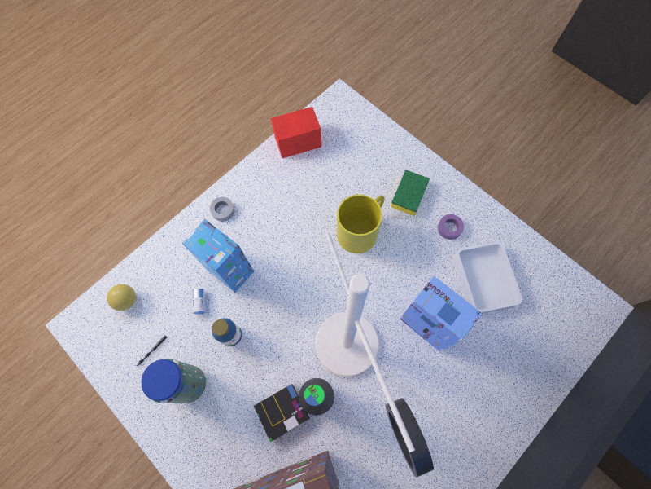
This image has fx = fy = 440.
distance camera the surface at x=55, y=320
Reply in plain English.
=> Approximately 936 mm.
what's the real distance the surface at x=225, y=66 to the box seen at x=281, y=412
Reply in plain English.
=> Estimated: 1861 mm.
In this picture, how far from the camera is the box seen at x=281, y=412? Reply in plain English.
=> It's 839 mm away.
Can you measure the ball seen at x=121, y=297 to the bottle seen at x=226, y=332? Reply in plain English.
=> Somewhere around 246 mm.
